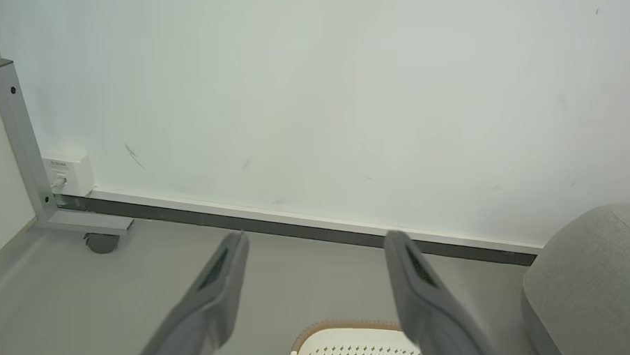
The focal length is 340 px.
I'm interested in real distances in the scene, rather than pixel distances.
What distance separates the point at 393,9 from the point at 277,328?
630 mm

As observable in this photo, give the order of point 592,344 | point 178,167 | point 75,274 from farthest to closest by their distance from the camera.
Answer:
point 178,167, point 75,274, point 592,344

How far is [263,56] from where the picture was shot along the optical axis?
68.2 centimetres

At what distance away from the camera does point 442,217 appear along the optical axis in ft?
2.80

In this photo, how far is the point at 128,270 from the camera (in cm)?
69.8

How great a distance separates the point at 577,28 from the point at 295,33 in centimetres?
52.6

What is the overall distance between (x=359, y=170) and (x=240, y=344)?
45.0 centimetres

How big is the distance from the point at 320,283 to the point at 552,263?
1.494ft

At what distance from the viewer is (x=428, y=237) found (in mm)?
867

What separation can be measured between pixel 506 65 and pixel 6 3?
95.7 cm

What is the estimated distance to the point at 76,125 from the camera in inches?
29.29

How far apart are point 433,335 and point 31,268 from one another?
85.9 centimetres

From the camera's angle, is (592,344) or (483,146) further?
(483,146)

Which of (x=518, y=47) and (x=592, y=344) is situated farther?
(x=518, y=47)

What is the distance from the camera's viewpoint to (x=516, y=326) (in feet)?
2.36

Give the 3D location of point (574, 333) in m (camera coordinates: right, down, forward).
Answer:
(0.426, 0.253, 0.526)

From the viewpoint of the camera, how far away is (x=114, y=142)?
76.3cm

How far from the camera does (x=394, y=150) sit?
0.77m

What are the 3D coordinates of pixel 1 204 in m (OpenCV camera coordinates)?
(-0.562, 0.045, 0.580)

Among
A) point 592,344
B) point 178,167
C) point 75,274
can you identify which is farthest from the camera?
point 178,167

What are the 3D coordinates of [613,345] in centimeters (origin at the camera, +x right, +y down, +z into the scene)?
(43.3, 24.1, 45.8)

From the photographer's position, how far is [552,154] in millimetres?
770

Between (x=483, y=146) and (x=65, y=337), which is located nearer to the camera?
(x=65, y=337)
